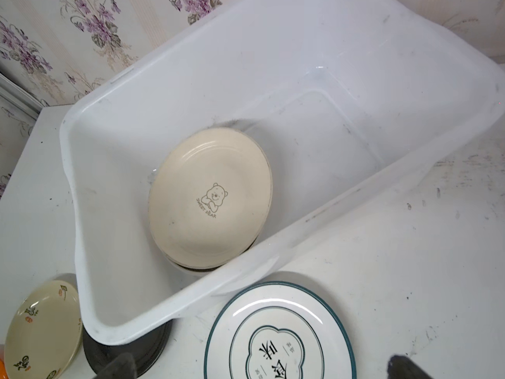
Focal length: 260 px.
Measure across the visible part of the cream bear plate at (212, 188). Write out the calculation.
Actual size ≈ 19.8 cm
Opposite edges: (184, 266), (236, 130)
Apparent size = √((236 − 184)² + (266 − 130)²) = 146 px
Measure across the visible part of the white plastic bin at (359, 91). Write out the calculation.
Actual size ≈ 41.2 cm
Opposite edges: (76, 242), (434, 24)
Apparent size = √((434 − 76)² + (242 − 24)²) = 419 px
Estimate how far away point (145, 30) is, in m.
0.469
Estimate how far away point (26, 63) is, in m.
0.579
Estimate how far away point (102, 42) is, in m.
0.506
